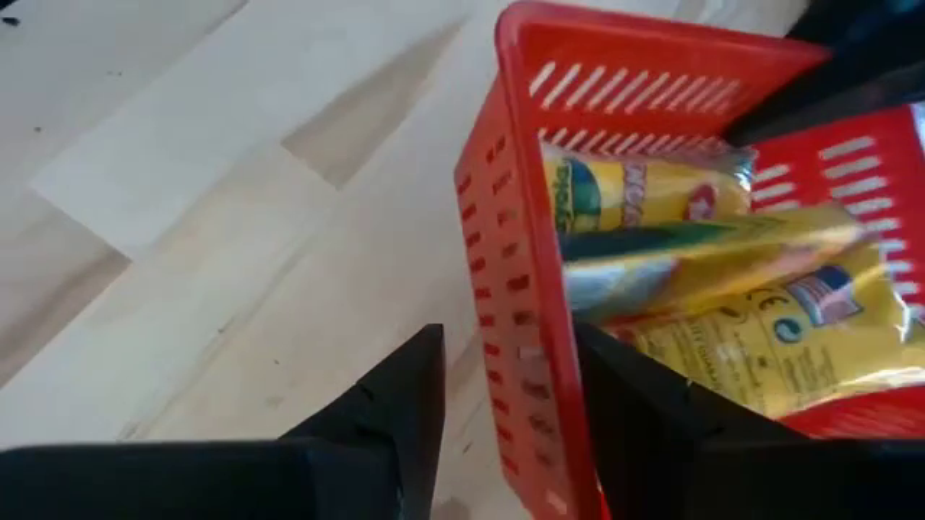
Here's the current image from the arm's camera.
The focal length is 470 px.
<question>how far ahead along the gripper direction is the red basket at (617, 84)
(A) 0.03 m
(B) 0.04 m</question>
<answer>(A)</answer>
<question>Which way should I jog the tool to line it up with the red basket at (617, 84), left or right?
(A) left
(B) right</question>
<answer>(B)</answer>
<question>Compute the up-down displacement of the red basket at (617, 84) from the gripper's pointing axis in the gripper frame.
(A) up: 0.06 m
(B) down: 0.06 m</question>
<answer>(A)</answer>
